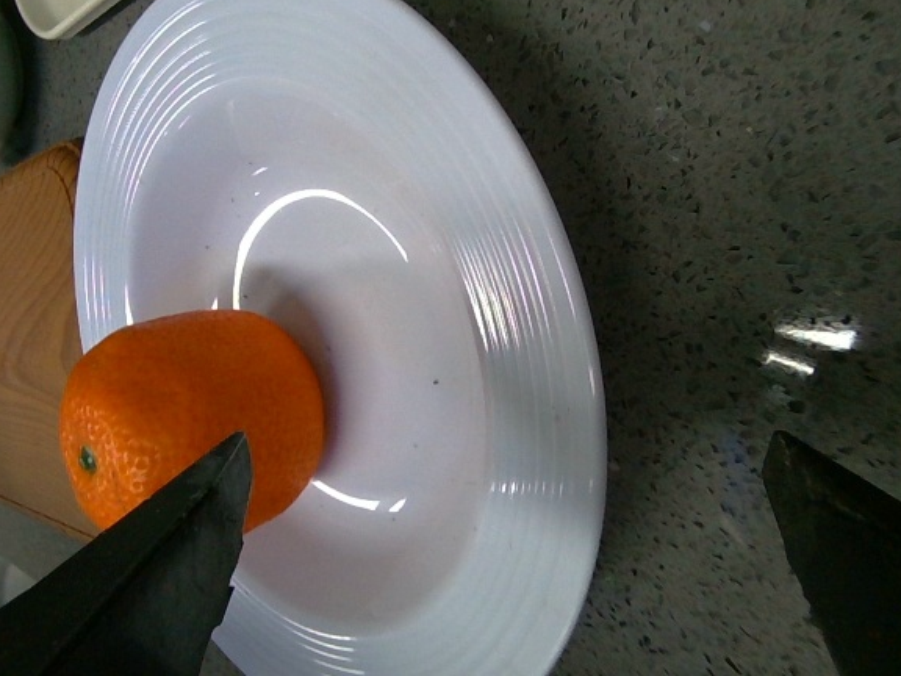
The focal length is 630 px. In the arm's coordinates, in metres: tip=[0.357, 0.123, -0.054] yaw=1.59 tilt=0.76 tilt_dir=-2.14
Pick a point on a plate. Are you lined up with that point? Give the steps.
Plate: pixel (297, 160)
Going straight down, the gripper lands at: (573, 409)
Offset right in the picture ≈ -0.099 m
Offset up in the picture ≈ 0.054 m
Picture right, in the arm's axes = (cos(yaw), sin(yaw)) = (cos(1.59), sin(1.59)) = (-0.019, 1.000)
Picture up, in the arm's axes = (-sin(yaw), cos(yaw)) = (-1.000, -0.019)
Move = offset right × picture right + offset up × picture up = -0.099 × (-0.019, 1.000) + 0.054 × (-1.000, -0.019) = (-0.052, -0.100) m
Target = tip + move = (0.357, 0.123) + (-0.052, -0.100) = (0.305, 0.023) m
Distance to move = √((-0.052)² + (-0.100)²) = 0.113 m
Lined up (within 0.02 m)? 0.113 ≥ 0.02, so no
